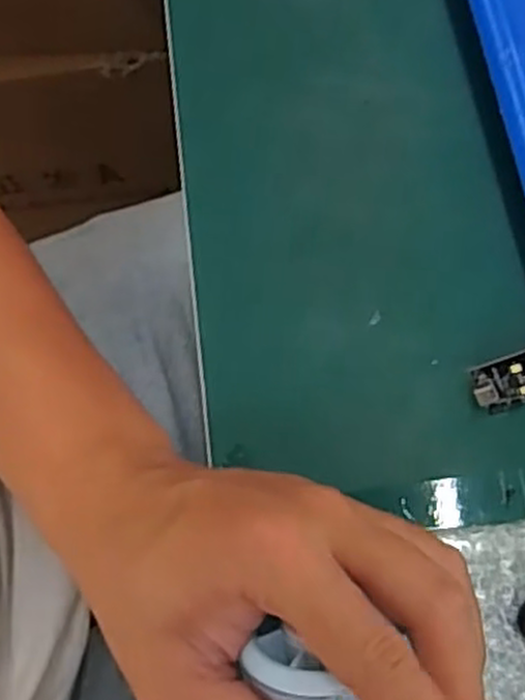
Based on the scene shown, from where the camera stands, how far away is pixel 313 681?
0.214m

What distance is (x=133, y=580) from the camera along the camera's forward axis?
0.230 meters

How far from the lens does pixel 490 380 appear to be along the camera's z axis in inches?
11.26

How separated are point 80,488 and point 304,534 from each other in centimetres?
8.1

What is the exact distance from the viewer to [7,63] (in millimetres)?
705

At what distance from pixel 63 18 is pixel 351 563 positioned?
56.9 cm

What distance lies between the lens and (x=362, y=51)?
13.32 inches

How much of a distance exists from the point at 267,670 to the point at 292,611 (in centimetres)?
2.4

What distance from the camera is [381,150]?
0.328 meters

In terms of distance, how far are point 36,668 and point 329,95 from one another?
271mm

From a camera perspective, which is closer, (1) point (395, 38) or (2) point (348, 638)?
(2) point (348, 638)

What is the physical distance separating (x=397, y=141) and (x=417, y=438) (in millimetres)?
120

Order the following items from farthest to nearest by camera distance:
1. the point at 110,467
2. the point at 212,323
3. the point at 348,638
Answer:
1. the point at 212,323
2. the point at 110,467
3. the point at 348,638

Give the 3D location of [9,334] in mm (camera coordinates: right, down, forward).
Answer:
(-85, -5, 291)

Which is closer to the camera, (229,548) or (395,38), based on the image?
(229,548)

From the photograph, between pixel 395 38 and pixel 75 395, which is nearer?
pixel 75 395

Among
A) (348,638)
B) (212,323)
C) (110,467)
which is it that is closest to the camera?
(348,638)

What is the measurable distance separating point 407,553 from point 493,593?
7.9 cm

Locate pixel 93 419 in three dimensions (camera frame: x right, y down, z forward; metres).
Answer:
(-0.055, 0.024, 0.279)

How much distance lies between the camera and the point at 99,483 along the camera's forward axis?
261 mm

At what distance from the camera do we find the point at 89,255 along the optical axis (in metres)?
0.490

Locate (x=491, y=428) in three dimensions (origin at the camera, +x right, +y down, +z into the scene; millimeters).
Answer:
(86, 29, 297)

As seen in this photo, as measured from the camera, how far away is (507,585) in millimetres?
281
